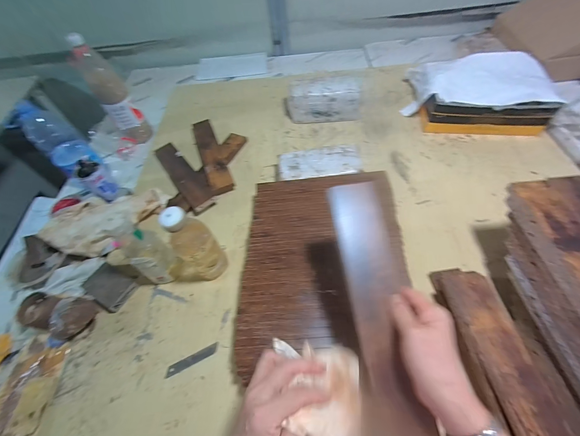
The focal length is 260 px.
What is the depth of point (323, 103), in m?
0.774
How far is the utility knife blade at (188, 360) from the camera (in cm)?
48.2
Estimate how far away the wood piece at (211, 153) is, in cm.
76.6
